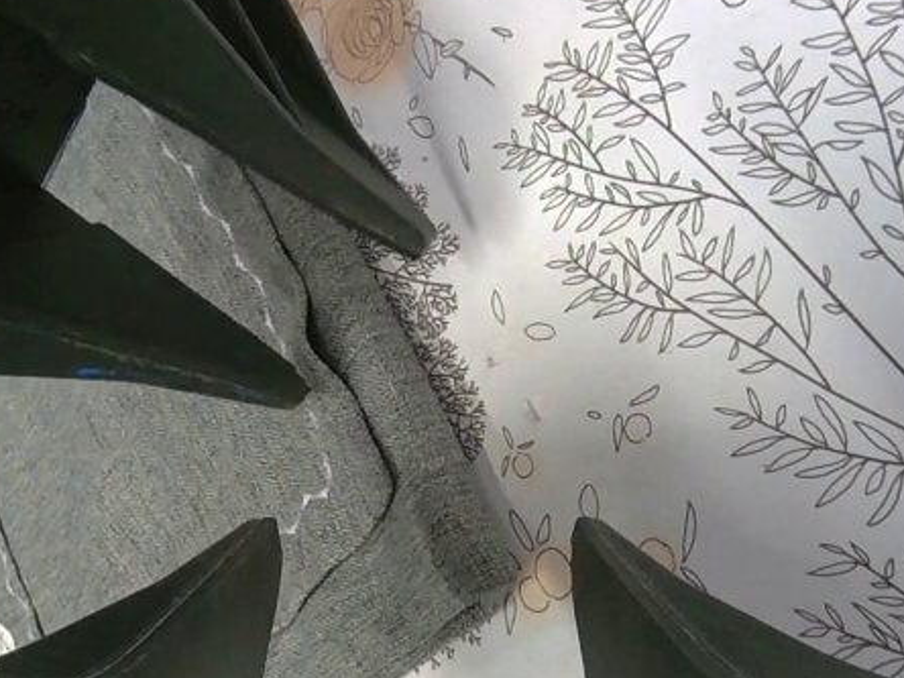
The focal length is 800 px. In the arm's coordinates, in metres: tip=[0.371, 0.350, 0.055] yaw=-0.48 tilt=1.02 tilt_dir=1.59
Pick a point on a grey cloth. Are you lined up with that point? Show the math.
Grey cloth: at (92, 485)
Where the gripper would land, going straight down: (527, 517)
Offset right in the picture ≈ -0.181 m
Offset up in the picture ≈ -0.004 m
Picture right, in the arm's axes = (cos(yaw), sin(yaw)) = (cos(-0.48), sin(-0.48)) = (0.887, -0.462)
Picture up, in the arm's axes = (-sin(yaw), cos(yaw)) = (0.462, 0.887)
Move = offset right * picture right + offset up * picture up = -0.181 * (0.887, -0.462) + (-0.004) * (0.462, 0.887) = (-0.162, 0.080) m
Goal = tip + move = (0.371, 0.350) + (-0.162, 0.080) = (0.209, 0.430) m
Length of the move = sqrt((-0.162)^2 + 0.080^2) = 0.181 m
Lined up (within 0.02 m)? 0.181 >= 0.02, so no
